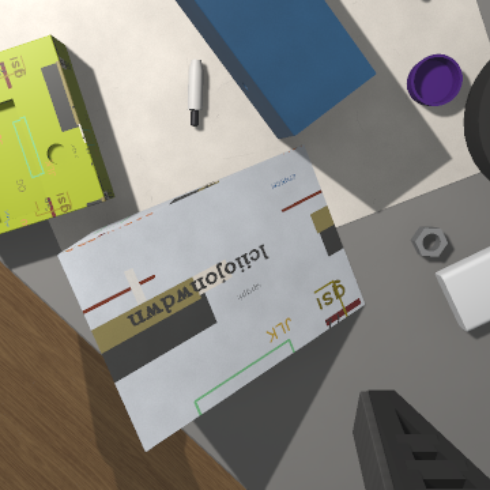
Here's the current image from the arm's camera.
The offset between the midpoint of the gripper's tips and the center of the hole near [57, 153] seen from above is 0.100 m.
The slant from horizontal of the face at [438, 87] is 0 deg.
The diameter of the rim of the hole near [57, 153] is 0.013 m.
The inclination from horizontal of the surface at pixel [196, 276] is 34 deg.
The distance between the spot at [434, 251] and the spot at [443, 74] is 0.119 m.
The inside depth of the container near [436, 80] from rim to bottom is 0.010 m.
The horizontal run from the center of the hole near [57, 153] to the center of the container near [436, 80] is 0.250 m.
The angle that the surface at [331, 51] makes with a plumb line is 90 deg.
